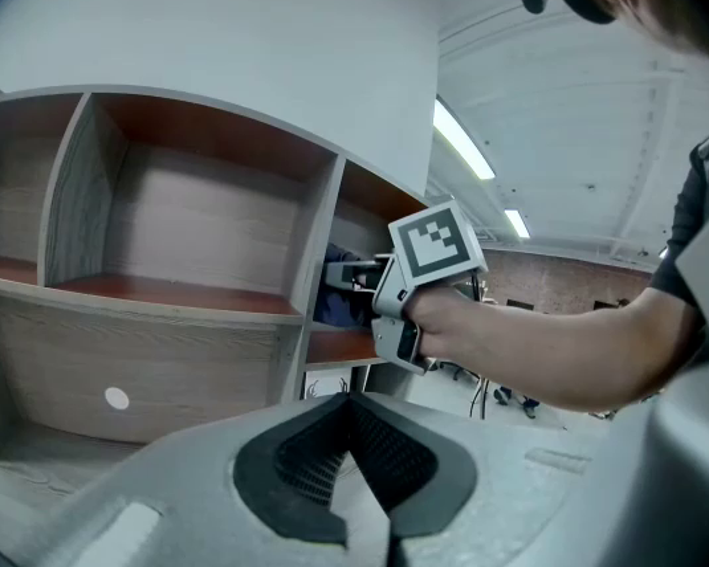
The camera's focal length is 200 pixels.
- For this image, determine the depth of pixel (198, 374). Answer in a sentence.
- The camera is 27.6 centimeters from pixel (198, 374).
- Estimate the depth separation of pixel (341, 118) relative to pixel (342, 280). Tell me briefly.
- Estimated 13.9 centimeters.
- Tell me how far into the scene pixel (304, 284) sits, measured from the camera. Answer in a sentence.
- It's roughly 24.7 centimeters from the lens.
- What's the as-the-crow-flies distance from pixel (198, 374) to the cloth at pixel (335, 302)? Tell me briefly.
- Best guess: 28.4 centimeters.
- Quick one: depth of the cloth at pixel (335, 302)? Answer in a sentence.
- The depth is 24.9 centimeters.
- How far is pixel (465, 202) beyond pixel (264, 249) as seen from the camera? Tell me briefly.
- 303.9 centimeters.
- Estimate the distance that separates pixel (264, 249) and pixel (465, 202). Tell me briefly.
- Somewhere around 404.7 centimeters.
